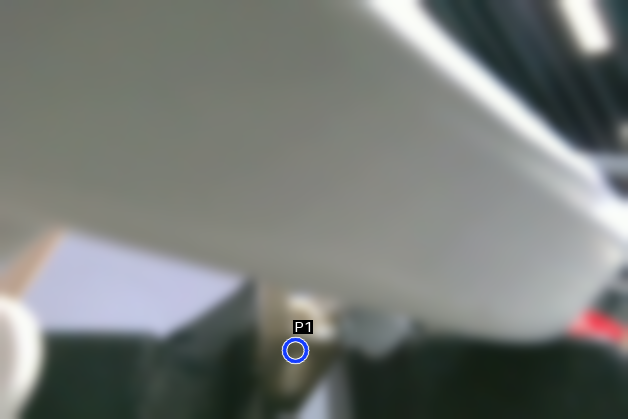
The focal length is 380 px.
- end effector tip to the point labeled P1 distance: 0.07 m
